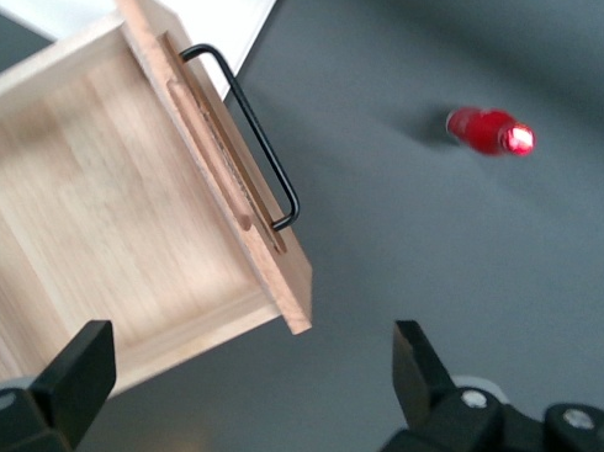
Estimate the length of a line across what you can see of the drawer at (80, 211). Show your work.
Real size ≈ 29.0 cm
Endpoints: (4, 71), (166, 367)
Size in pixels = √((166 − 4)² + (367 − 71)²) = 337 px
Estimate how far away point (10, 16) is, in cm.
66.7
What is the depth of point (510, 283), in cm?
65.5
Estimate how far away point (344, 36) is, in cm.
62.9
